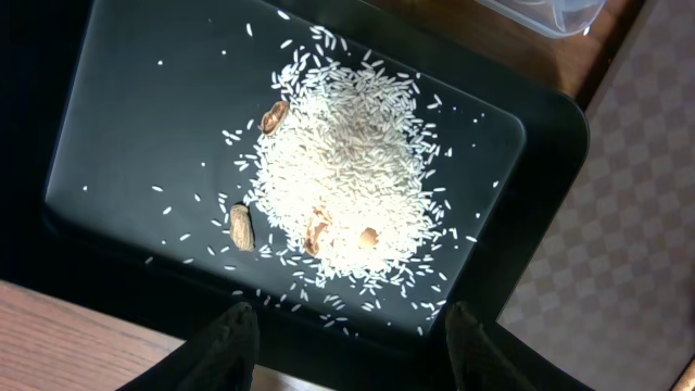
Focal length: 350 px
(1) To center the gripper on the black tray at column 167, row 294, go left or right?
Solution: left
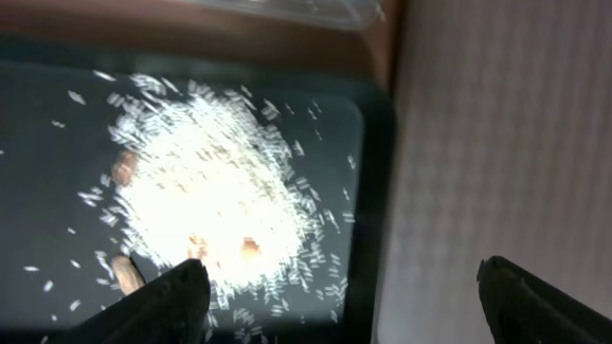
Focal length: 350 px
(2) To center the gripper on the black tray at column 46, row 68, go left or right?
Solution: left
